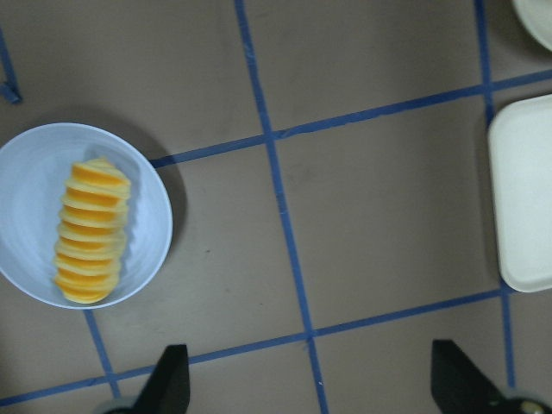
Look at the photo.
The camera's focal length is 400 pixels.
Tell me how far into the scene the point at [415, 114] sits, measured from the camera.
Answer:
about 43.0 cm
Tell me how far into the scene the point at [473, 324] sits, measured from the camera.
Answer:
about 48.7 cm
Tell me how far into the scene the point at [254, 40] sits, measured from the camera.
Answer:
about 40.8 cm
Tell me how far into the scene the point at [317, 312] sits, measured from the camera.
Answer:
about 47.5 cm
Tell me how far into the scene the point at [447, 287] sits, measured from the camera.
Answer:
about 47.5 cm
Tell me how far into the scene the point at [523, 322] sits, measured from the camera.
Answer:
about 48.9 cm
